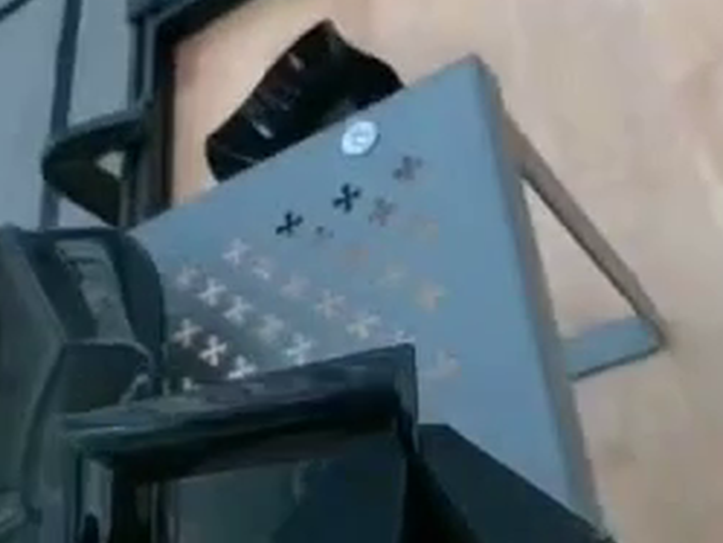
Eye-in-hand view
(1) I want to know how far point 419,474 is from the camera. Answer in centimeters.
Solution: ~9.3 centimeters.
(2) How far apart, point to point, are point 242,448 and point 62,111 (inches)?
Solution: ~91.5 inches.
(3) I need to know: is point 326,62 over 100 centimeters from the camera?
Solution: No.
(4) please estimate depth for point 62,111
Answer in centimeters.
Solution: ~228.5 centimeters.
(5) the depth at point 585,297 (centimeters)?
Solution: ~34.4 centimeters.
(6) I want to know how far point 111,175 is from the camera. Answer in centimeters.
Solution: ~52.8 centimeters.
